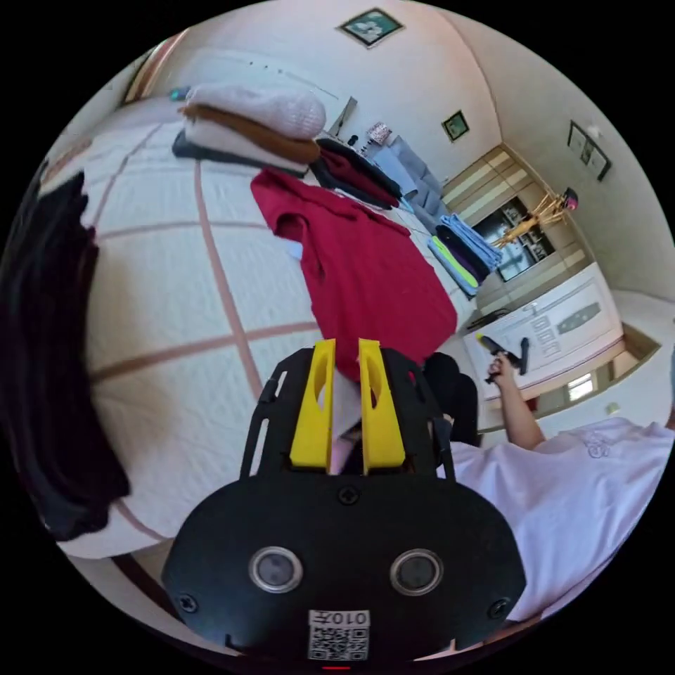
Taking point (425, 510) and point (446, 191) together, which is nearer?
point (425, 510)

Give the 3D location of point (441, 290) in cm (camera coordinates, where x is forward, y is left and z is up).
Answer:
(68.8, -39.1, 20.8)

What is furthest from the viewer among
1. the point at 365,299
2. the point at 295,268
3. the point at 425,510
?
the point at 365,299

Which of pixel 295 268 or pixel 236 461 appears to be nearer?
pixel 236 461

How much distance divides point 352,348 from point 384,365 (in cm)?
18.2

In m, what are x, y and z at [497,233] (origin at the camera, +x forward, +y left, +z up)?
(2.706, -3.037, 2.136)

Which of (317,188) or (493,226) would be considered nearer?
(317,188)

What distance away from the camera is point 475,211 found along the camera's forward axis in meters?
2.822

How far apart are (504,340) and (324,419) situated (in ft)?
9.191

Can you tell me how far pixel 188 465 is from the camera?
0.119 metres

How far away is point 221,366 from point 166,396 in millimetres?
62

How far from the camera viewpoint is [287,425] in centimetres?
7.2

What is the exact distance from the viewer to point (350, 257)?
0.393 meters

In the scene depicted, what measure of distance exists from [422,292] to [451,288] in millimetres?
406

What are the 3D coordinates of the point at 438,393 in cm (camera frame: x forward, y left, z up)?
(47.4, -25.9, -13.0)

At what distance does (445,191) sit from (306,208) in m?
4.523

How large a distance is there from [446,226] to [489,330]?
1.879 meters

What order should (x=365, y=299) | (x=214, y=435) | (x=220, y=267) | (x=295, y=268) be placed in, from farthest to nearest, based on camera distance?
(x=365, y=299) > (x=295, y=268) > (x=220, y=267) > (x=214, y=435)

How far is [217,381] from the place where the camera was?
16.7 centimetres

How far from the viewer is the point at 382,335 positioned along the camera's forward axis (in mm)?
351

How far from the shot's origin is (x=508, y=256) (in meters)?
2.700

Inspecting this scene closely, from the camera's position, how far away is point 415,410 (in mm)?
77

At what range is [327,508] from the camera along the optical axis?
4.3 centimetres
